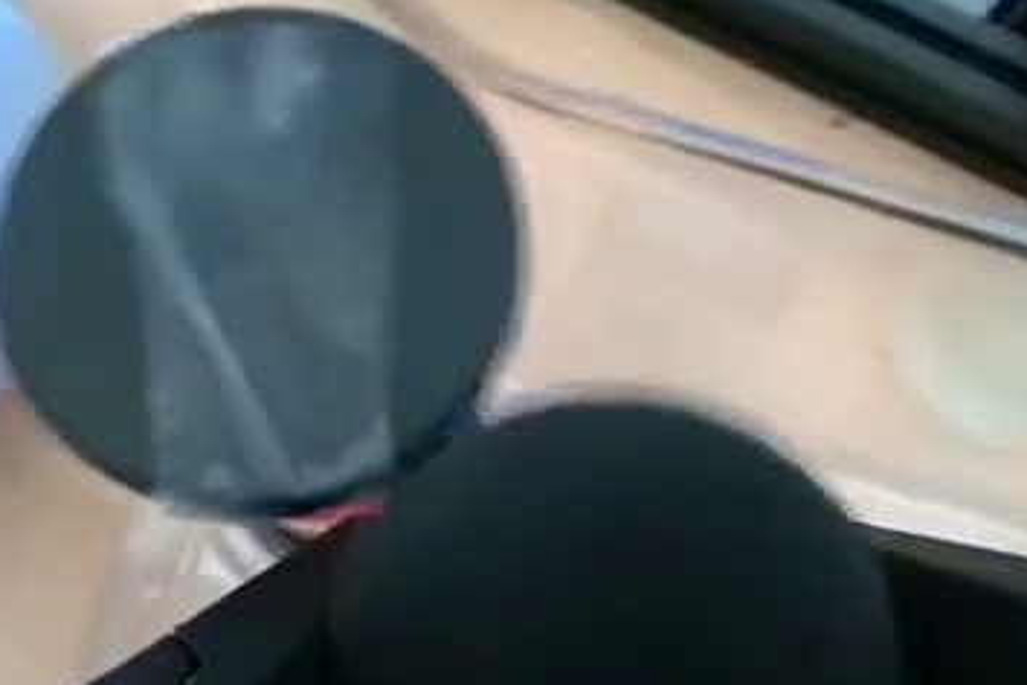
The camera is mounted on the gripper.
Relative to the camera, the dark round cap at (x=256, y=268) sits at a depth of 82 millimetres.
The real width of the dark round cap at (x=256, y=268) is roughly 46 millimetres.
